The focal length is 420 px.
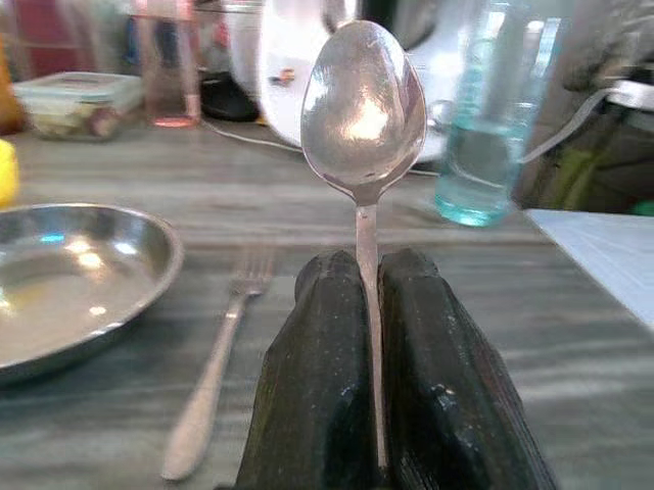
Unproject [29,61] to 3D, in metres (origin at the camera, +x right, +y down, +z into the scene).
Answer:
(-0.425, -0.253, 0.586)

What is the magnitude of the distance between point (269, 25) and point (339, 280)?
0.521 metres

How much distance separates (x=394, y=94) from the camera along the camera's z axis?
12.3 centimetres

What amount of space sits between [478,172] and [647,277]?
161 mm

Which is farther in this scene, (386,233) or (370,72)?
(386,233)

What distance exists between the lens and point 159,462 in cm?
15.9

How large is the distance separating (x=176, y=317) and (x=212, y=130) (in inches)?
16.18

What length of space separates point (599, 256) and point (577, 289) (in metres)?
0.084

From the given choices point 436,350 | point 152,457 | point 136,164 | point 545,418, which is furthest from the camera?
point 136,164

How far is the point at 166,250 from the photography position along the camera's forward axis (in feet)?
0.816

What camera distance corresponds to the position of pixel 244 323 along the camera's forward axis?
234mm

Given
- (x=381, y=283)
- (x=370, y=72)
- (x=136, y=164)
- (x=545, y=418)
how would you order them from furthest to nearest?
(x=136, y=164), (x=545, y=418), (x=370, y=72), (x=381, y=283)

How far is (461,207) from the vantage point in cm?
37.9

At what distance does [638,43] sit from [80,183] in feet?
2.298

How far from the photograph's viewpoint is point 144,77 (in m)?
0.571

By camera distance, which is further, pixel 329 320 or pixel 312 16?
pixel 312 16

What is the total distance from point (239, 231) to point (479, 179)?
21.4 centimetres

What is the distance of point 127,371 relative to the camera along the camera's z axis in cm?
19.7

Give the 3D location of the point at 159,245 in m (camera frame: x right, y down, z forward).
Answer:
(-0.103, 0.004, 0.254)

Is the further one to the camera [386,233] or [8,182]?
[386,233]

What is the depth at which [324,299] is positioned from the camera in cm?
7.3

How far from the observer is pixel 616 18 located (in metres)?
0.580

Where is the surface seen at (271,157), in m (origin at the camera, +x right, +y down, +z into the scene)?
(-0.067, -0.099, 0.503)
